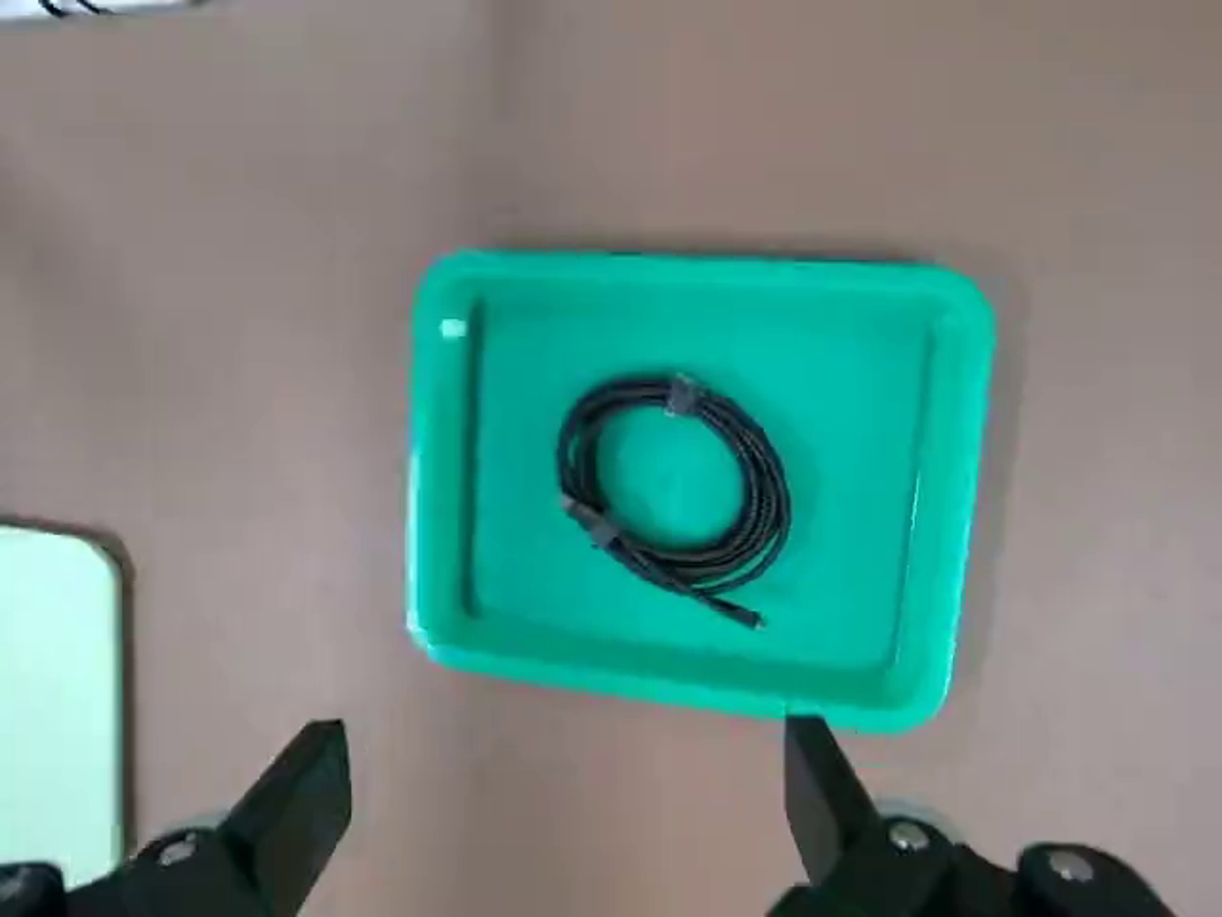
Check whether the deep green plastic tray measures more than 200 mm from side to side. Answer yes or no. yes
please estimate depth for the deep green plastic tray 447 mm
